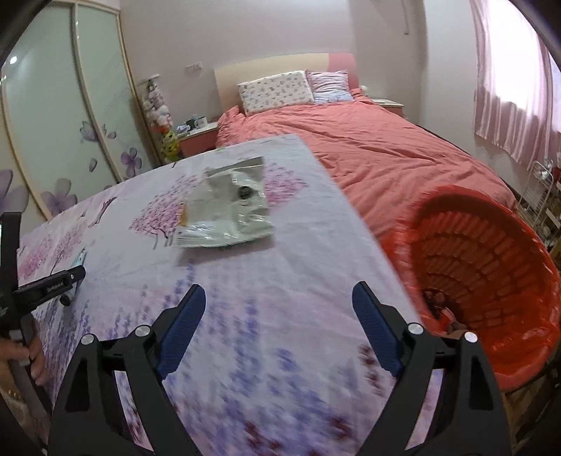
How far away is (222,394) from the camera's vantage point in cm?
10.6

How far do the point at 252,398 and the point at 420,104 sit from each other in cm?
323.9

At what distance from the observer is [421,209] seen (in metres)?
0.224

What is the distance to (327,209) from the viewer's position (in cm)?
22.8

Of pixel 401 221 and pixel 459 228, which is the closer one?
pixel 401 221

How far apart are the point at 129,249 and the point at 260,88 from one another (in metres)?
1.893

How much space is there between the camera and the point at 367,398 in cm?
9.2

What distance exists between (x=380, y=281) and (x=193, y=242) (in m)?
0.183

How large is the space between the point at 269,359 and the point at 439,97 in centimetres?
300.8

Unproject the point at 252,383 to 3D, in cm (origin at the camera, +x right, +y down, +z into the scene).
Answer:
(-1.8, 9.9, 11.1)

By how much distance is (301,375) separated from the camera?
11.2 centimetres

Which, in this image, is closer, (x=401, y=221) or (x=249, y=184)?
(x=401, y=221)

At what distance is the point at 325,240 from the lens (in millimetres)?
195

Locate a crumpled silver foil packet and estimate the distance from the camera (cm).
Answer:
(228,207), 25.0 cm

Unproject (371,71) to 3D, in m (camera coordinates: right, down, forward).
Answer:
(1.010, -1.761, 1.792)

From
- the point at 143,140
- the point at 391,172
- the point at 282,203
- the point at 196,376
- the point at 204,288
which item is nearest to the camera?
the point at 196,376

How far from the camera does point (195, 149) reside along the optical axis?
1779mm

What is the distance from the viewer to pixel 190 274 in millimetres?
187

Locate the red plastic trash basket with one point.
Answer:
[491, 253]
